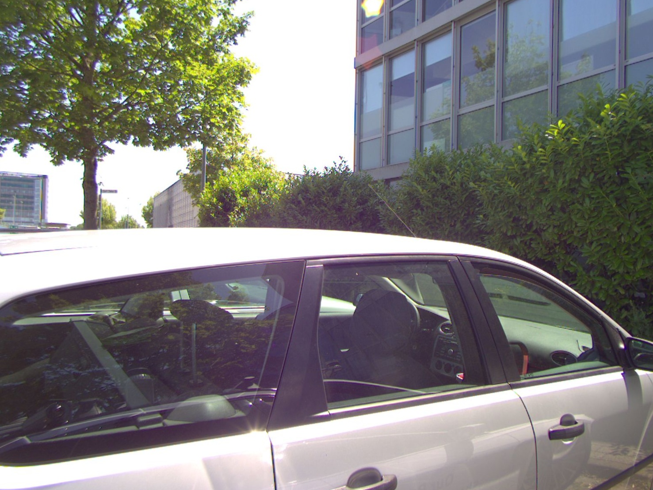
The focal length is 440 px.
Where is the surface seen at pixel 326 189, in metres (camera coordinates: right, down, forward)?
(-0.01, -1.12, 9.16)

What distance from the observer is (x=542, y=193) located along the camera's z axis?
17.3ft

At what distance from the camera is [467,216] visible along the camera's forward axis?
7169 millimetres

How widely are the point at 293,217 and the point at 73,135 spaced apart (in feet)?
18.2

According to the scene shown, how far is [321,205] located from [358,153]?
581cm

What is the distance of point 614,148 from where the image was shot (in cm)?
483

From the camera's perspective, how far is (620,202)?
482cm

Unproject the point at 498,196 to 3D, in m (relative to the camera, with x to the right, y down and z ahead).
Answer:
(2.21, -0.61, 5.83)

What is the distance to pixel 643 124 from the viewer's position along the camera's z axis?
4681mm

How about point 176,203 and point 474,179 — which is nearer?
point 474,179

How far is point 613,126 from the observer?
4.97 m

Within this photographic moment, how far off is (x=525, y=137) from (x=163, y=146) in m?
8.99

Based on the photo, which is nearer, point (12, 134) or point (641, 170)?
point (641, 170)

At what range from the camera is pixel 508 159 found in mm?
5788

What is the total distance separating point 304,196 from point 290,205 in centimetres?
50

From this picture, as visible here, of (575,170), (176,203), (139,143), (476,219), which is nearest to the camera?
(575,170)

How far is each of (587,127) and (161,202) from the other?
214 feet

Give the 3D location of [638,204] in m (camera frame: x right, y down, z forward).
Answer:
(3.06, -0.39, 4.54)

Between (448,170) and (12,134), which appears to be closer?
(448,170)

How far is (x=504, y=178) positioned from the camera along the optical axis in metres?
5.79

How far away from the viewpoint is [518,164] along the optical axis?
553 centimetres

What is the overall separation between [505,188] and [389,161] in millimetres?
7560

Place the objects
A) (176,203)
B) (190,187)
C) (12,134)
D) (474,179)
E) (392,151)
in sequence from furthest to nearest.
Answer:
(176,203), (190,187), (392,151), (12,134), (474,179)
